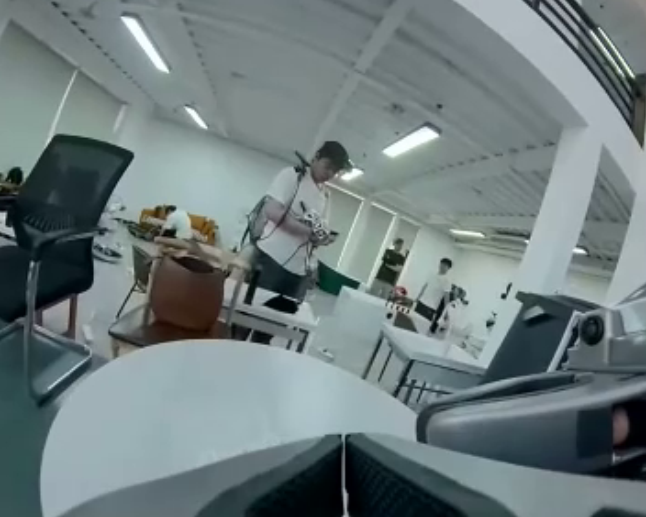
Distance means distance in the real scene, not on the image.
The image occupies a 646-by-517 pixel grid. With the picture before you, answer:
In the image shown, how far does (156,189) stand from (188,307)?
17.325 feet

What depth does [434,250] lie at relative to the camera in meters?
4.888

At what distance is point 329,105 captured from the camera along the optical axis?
358.6cm

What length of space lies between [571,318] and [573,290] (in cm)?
414.1

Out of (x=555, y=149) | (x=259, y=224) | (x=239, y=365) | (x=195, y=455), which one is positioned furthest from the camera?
(x=555, y=149)

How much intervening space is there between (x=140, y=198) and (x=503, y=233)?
22.583 feet

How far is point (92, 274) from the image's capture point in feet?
3.265

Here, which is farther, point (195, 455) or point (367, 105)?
point (367, 105)

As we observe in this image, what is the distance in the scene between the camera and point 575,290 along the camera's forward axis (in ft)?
11.731

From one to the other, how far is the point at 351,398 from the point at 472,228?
16.460ft

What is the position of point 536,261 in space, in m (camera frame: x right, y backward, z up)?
(1.437, -1.592, 0.021)

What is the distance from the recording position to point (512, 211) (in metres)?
4.176

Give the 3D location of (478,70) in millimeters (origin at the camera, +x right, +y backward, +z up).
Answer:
(1207, -1878, 1556)

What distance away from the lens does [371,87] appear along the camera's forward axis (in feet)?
9.113

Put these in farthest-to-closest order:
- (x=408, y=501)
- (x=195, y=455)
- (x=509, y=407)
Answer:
(x=195, y=455) → (x=509, y=407) → (x=408, y=501)

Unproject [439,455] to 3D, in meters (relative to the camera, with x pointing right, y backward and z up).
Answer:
(0.038, -0.072, -0.064)

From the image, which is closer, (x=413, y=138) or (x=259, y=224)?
(x=259, y=224)

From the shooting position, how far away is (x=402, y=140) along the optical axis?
10.100ft

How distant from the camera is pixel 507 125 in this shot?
7.733 ft

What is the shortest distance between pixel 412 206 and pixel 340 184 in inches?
53.97

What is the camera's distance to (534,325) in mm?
1038

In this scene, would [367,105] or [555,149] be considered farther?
[367,105]

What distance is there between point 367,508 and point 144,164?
6385mm
